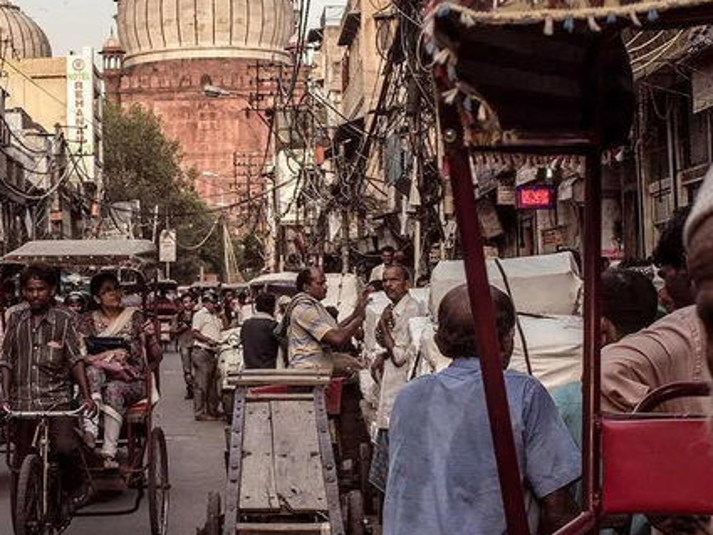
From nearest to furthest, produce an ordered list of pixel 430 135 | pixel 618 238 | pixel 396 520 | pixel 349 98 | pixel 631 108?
pixel 631 108
pixel 396 520
pixel 618 238
pixel 430 135
pixel 349 98

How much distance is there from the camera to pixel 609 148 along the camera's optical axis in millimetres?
3763

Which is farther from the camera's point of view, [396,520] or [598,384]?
[396,520]

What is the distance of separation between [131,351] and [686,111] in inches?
322

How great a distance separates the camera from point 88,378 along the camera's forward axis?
9500 mm

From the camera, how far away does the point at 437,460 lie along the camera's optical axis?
4.24 m

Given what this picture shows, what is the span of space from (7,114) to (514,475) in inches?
2039

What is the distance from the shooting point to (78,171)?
64366 millimetres

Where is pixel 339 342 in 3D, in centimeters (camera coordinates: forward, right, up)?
(1155, -13, -59)

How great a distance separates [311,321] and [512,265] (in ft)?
9.02

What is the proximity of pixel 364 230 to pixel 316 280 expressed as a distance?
24.9m

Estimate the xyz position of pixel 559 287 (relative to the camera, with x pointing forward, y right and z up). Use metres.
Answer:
(9.03, 1.23, -0.12)

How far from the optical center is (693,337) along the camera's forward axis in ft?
14.3

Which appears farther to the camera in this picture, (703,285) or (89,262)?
(89,262)

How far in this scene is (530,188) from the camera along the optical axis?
2050 centimetres

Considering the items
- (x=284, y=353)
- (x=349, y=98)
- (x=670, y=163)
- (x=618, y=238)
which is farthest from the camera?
(x=349, y=98)

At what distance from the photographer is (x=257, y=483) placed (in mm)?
8706

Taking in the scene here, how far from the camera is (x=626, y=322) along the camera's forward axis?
5.95 metres

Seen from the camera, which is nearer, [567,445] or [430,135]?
[567,445]

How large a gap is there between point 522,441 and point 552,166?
0.89 m

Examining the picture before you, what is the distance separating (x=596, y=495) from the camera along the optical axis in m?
3.53

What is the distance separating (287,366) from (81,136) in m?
55.4

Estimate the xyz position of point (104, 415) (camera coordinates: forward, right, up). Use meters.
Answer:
(9.68, -1.67, -0.98)
